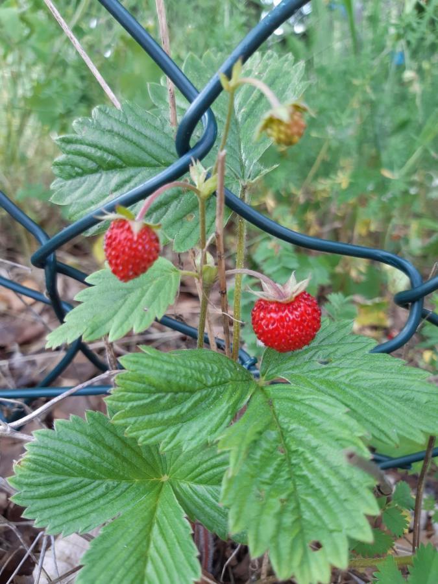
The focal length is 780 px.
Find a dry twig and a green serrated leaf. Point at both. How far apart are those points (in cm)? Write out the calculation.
Dry twig: at (58, 400), depth ≈ 18.8 cm
Green serrated leaf: at (178, 396), depth ≈ 15.6 cm
Offset across the image ≈ 3.1 cm
Depth offset = 18.8 - 15.6 = 3.2 cm
Distance = √(offset across the image² + depth offset²) = √(3.1² + 3.2²) = 4.5 cm
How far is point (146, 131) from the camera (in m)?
0.175
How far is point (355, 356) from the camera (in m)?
0.171
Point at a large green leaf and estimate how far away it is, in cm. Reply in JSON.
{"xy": [152, 146], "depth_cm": 17.6}
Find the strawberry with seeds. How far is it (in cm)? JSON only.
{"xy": [284, 313], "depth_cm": 16.4}
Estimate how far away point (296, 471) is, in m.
0.146
